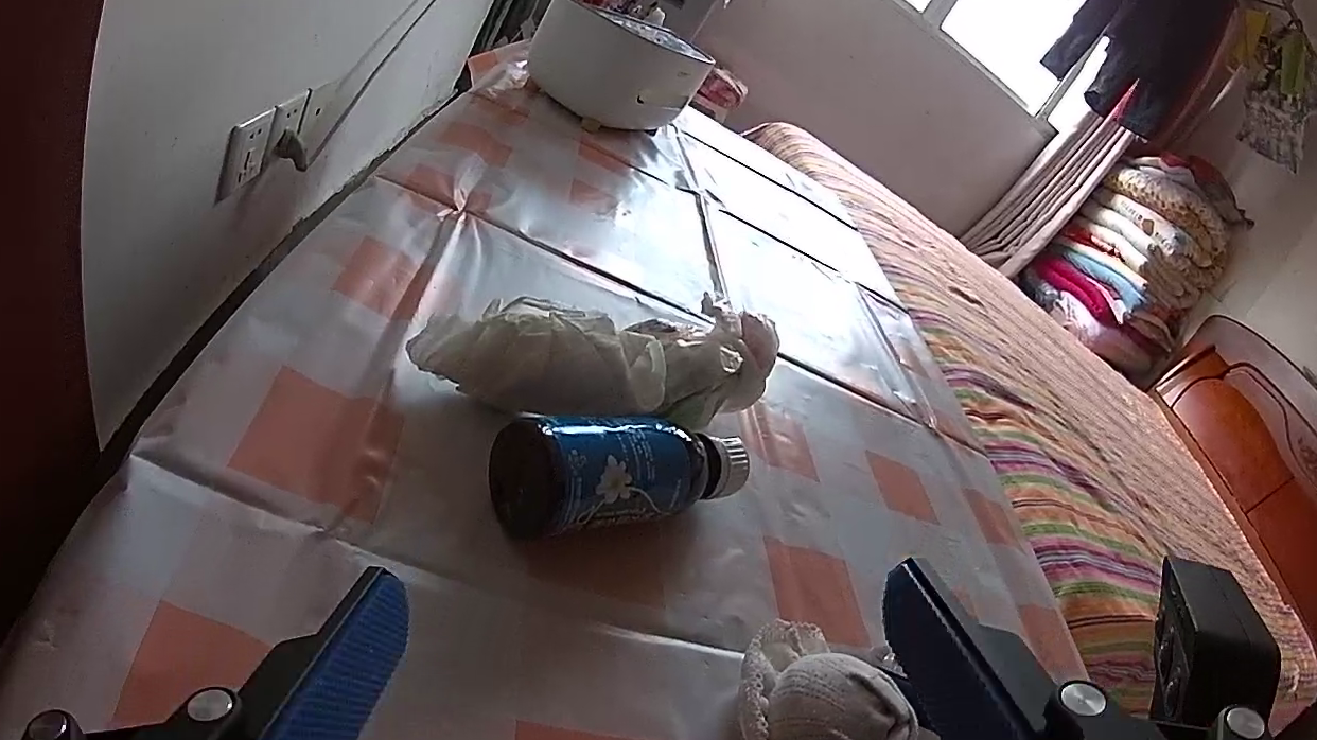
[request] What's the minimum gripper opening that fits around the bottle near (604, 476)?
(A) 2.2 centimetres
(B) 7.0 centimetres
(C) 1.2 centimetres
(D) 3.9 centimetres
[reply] D
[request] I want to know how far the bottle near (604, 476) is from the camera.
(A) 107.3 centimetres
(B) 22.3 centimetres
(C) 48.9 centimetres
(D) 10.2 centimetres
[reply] B
